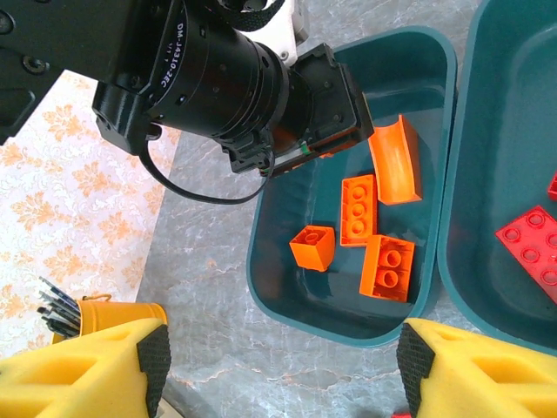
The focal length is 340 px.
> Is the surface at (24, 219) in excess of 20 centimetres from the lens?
yes
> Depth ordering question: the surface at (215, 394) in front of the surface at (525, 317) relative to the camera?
no
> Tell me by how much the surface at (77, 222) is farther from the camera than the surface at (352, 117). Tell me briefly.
by 35.2 centimetres
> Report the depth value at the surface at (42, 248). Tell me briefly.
Looks like 51.7 centimetres.
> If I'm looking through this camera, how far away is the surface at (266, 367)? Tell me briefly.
The depth is 35.0 centimetres.
